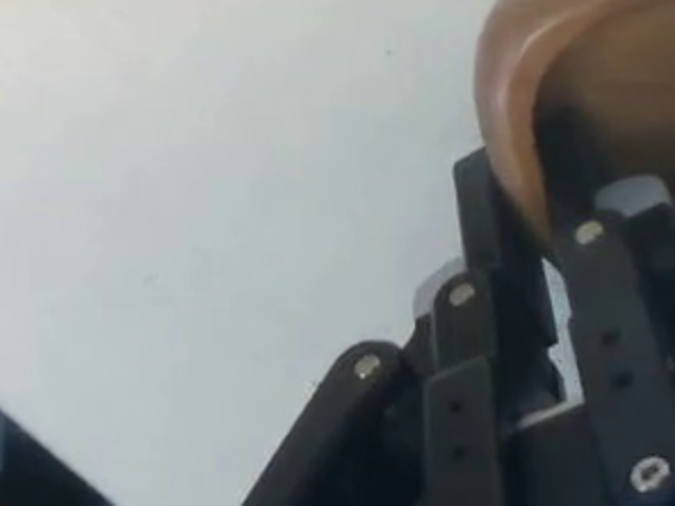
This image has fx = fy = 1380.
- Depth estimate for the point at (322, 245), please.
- ~16.7 inches.
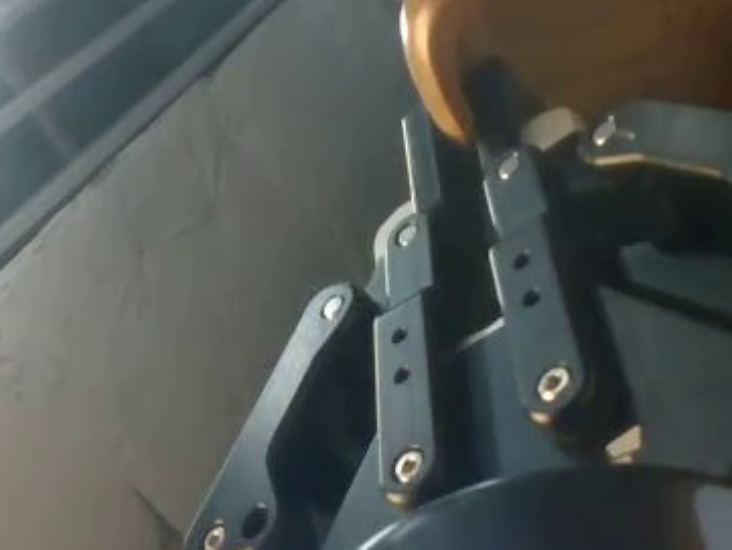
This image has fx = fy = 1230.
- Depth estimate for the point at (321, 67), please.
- ~131.9 inches.
